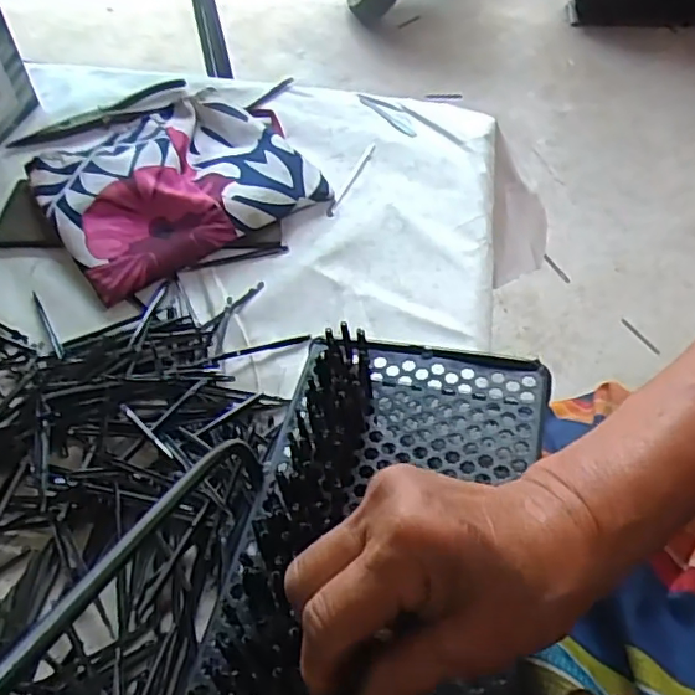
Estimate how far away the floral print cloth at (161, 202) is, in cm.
64.4
